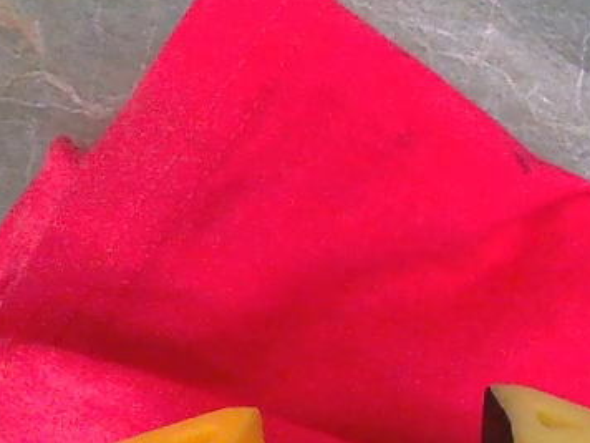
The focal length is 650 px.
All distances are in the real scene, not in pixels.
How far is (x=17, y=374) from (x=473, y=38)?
11.0 centimetres

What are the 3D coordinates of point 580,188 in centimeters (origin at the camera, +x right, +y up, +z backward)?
(5.9, 0.7, -13.0)

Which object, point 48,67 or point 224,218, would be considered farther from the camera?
point 48,67

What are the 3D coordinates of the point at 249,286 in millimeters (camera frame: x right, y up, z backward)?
(-9, -13, -134)

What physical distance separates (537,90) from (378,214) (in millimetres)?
47

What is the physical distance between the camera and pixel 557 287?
13.1 centimetres

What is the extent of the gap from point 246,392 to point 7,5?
101 millimetres

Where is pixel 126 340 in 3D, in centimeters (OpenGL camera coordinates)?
(-3.4, -2.4, -13.8)

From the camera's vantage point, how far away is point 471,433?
13.5cm

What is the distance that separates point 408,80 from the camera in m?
0.126

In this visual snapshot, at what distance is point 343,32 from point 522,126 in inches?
1.83

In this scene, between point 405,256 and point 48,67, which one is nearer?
point 405,256

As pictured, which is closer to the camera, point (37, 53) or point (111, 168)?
point (111, 168)

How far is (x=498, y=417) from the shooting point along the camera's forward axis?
80mm

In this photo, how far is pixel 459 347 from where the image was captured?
134 millimetres

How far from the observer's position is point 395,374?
0.136 metres

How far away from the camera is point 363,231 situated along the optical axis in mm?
130

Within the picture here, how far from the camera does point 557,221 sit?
0.425 ft

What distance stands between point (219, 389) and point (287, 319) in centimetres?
2.0

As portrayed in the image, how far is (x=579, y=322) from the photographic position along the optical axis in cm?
13.3

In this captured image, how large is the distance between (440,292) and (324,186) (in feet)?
0.107
